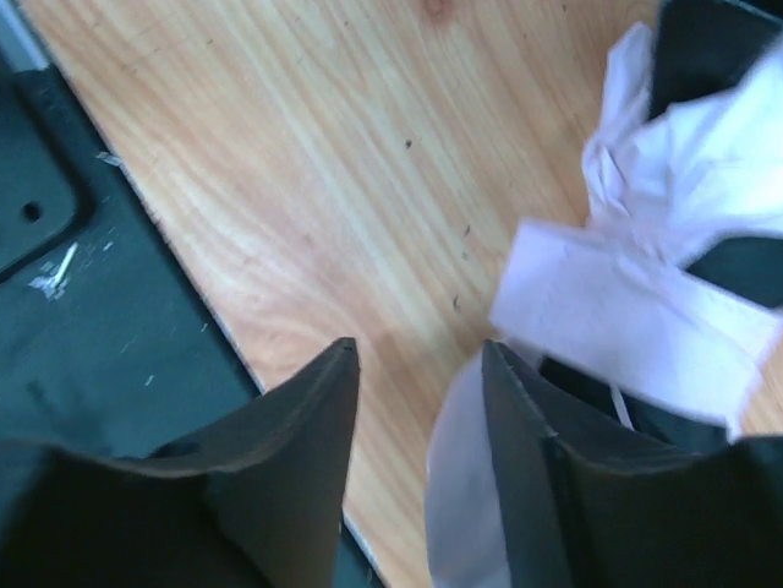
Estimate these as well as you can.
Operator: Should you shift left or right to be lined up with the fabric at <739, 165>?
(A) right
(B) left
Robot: A
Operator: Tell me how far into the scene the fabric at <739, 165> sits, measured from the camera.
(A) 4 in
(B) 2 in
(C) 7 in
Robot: A
